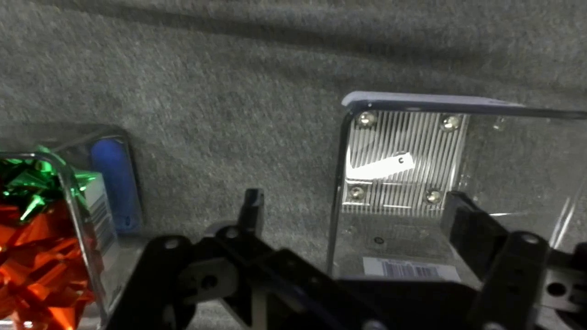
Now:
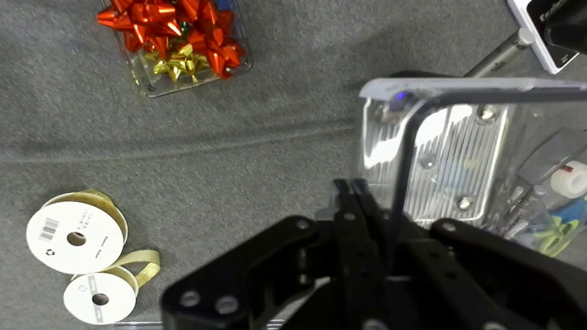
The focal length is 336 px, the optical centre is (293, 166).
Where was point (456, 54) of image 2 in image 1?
hidden
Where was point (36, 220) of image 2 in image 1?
out of view
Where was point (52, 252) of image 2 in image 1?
out of view
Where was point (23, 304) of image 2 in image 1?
out of view
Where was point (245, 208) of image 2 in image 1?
out of view
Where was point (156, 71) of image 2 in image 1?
out of view
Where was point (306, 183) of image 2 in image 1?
out of view
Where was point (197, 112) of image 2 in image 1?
hidden
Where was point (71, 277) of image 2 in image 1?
out of view
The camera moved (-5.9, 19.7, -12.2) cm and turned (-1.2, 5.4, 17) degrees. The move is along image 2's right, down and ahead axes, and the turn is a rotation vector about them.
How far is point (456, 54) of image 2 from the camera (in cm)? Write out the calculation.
Same point in image 1: hidden, so can't triangulate
Estimated depth: about 40.2 cm
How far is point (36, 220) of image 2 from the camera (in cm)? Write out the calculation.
Same point in image 1: out of view, so can't triangulate
Estimated depth: about 36.5 cm
